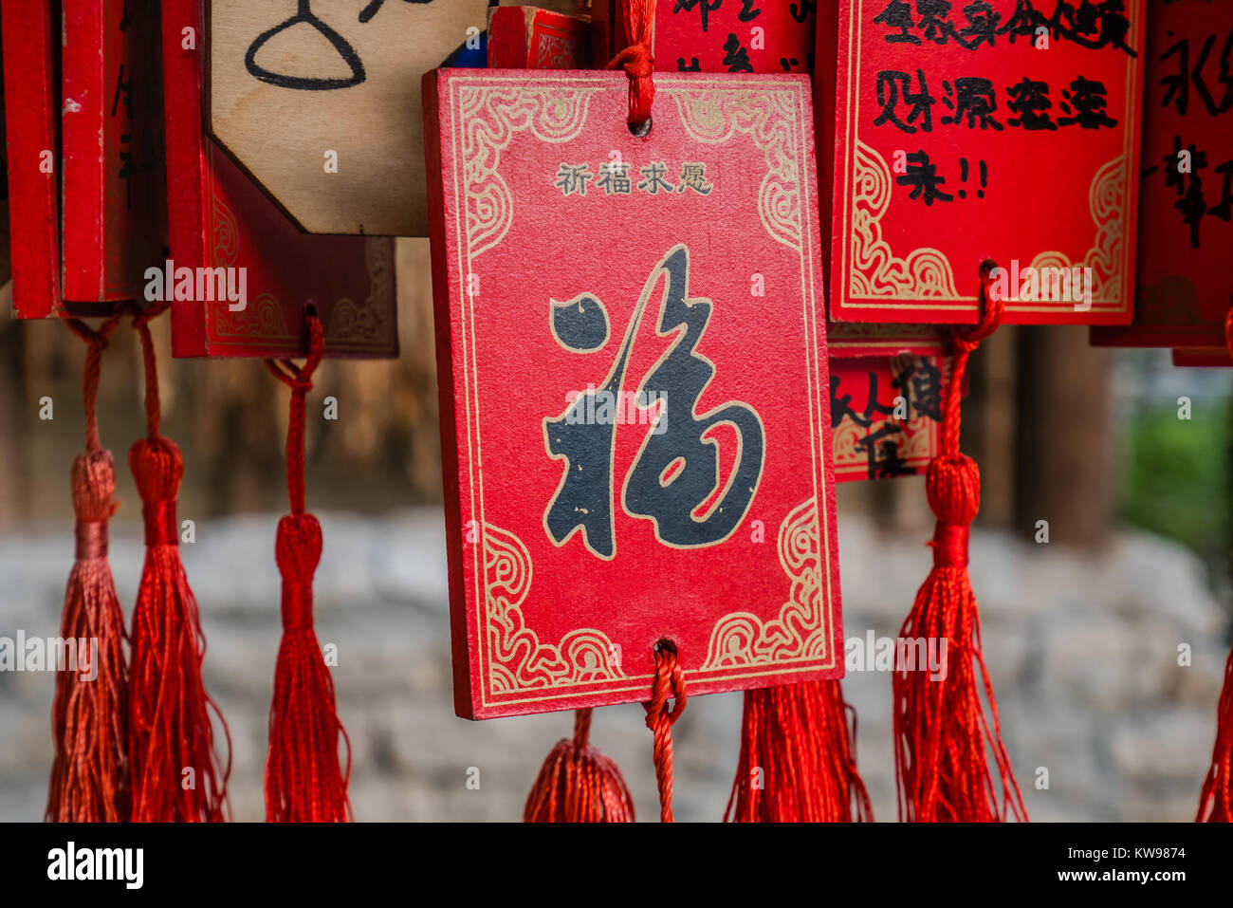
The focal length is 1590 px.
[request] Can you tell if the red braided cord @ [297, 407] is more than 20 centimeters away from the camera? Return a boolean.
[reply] True
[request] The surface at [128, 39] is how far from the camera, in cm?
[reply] 32.6 centimeters.
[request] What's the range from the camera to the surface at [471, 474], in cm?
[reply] 28.9 centimeters.
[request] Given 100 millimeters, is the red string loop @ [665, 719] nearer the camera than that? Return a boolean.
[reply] False
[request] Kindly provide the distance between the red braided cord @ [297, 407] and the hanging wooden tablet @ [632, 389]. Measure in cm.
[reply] 9.2 centimeters.
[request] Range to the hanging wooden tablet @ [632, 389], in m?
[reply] 0.299 meters.
